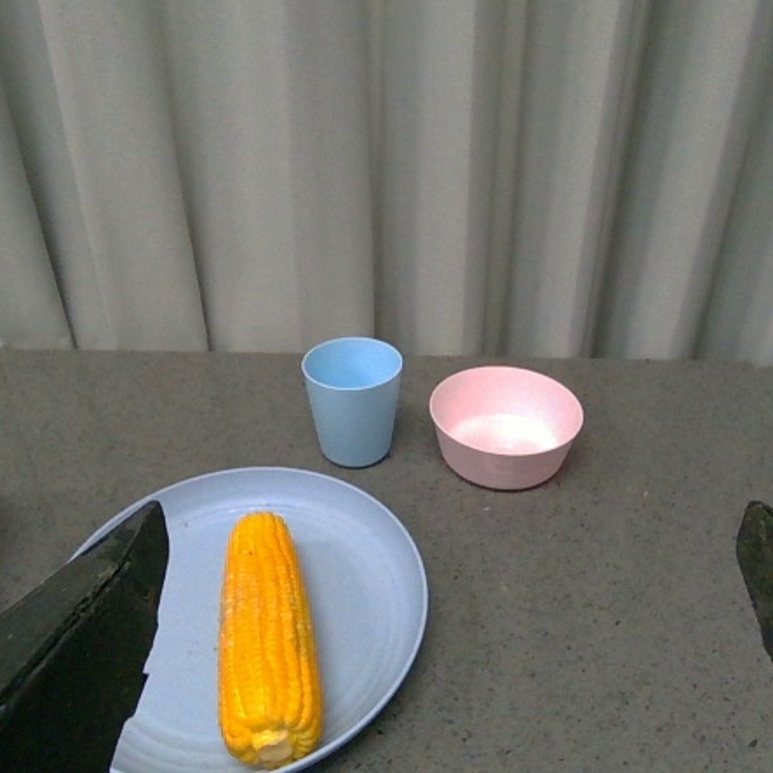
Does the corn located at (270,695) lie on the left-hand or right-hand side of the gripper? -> left
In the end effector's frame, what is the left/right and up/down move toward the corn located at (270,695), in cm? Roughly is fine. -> left 6 cm, then down 23 cm
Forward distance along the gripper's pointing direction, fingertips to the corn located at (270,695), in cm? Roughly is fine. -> ~13 cm
